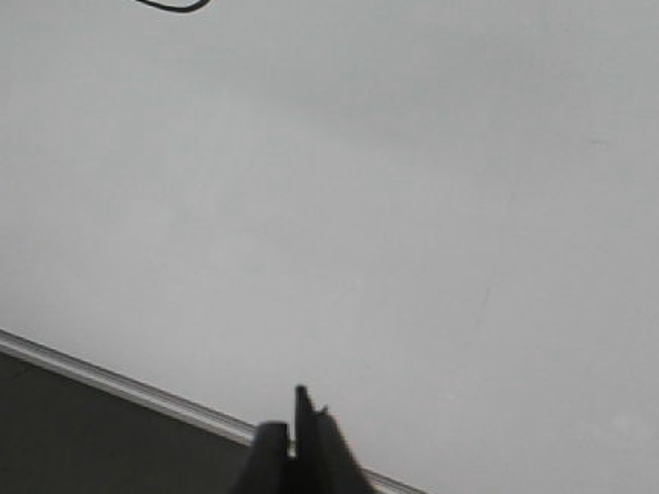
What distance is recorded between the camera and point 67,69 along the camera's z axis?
0.409 m

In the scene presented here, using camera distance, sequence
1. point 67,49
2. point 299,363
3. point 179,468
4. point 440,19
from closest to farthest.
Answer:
point 440,19 → point 67,49 → point 299,363 → point 179,468

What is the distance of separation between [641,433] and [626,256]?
4.25 inches

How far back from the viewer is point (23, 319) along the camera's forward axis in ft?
1.633

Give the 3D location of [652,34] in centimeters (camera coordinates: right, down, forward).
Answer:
(13.6, -9.0, 33.3)

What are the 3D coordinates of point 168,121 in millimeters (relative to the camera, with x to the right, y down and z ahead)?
(-87, -68, 407)

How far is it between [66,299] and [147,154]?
127mm

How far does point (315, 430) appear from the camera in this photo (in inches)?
4.24

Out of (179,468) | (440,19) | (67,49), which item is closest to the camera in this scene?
(440,19)

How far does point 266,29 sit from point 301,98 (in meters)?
0.037

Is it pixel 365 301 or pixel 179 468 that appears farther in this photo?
pixel 179 468

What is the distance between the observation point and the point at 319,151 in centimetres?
39.2

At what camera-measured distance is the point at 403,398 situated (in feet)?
1.471

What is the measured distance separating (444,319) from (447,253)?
41 mm

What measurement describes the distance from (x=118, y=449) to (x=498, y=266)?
92.9cm

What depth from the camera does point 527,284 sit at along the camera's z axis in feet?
1.298

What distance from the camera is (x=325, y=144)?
389mm

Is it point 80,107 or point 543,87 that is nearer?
point 543,87

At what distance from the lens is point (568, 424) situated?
0.427 metres

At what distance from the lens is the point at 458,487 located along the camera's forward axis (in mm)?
468

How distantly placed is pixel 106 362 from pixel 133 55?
210 millimetres

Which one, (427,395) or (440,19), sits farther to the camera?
(427,395)

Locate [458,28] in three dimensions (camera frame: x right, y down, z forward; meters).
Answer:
(0.058, -0.099, 0.350)
